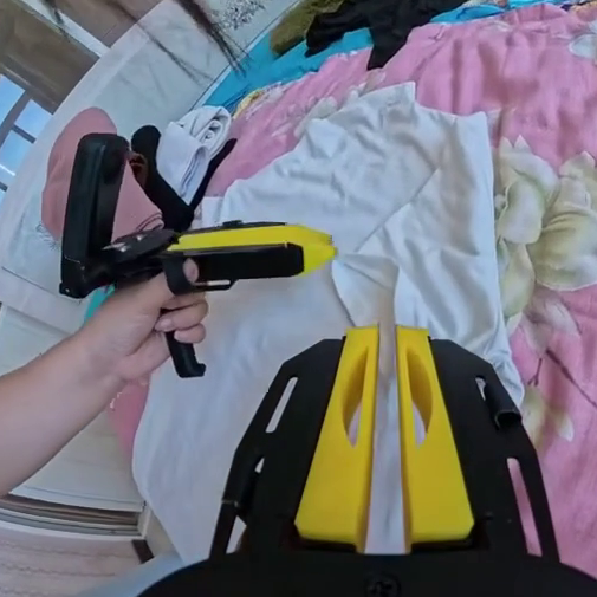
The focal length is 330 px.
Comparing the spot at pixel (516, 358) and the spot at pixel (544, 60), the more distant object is the spot at pixel (544, 60).
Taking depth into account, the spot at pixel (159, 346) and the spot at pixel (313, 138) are 41.5 centimetres apart.
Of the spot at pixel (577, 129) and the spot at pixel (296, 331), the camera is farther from the spot at pixel (296, 331).
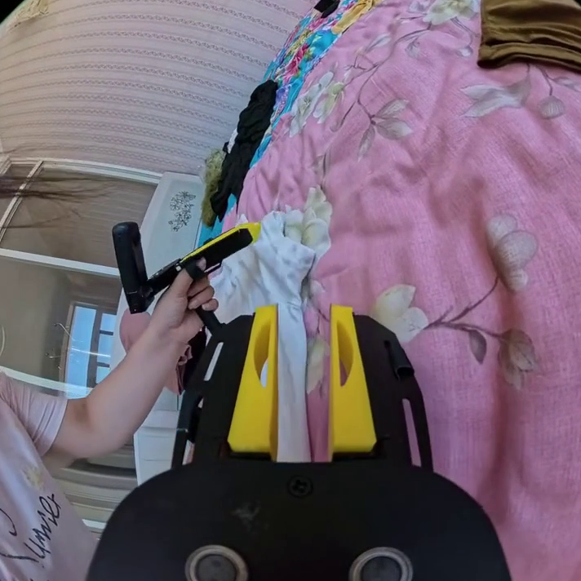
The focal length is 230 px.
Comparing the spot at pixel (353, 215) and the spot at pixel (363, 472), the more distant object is the spot at pixel (353, 215).
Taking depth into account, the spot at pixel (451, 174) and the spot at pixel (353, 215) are 10.1 centimetres apart.
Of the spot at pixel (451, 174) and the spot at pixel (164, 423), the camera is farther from the spot at pixel (164, 423).
